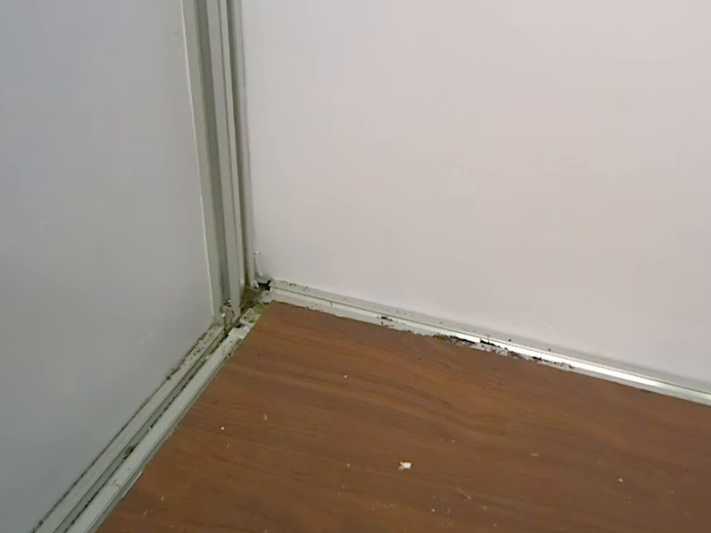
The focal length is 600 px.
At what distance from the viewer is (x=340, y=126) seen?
51.5 cm

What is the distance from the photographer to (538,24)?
41.2 centimetres

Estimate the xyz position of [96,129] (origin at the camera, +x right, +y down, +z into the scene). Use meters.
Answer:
(-0.147, -0.075, 0.381)

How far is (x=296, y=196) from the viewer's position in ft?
1.858

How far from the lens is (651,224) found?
0.450 metres

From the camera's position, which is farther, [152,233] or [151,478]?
[152,233]

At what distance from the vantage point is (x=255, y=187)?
57.6cm

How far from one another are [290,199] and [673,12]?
1.142 ft

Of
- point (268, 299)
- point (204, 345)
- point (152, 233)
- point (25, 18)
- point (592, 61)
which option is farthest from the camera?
point (268, 299)

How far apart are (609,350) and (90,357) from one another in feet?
1.335

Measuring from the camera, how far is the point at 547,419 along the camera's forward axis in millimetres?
457

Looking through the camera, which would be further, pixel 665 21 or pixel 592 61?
pixel 592 61

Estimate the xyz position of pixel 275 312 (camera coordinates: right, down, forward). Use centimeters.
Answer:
(-6.5, 4.0, 55.1)

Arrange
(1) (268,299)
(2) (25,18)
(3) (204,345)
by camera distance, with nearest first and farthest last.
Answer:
(2) (25,18), (3) (204,345), (1) (268,299)

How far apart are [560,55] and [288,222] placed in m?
0.286

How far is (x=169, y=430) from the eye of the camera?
0.444 metres

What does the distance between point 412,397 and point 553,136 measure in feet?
0.722

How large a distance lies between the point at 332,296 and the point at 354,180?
10.8 cm

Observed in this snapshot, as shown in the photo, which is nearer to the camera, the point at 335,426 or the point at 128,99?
the point at 128,99

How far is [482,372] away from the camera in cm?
49.6

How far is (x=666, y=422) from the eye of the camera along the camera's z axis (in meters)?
0.453

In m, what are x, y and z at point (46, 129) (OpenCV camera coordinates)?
(-0.158, -0.067, 0.347)

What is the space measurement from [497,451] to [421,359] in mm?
105
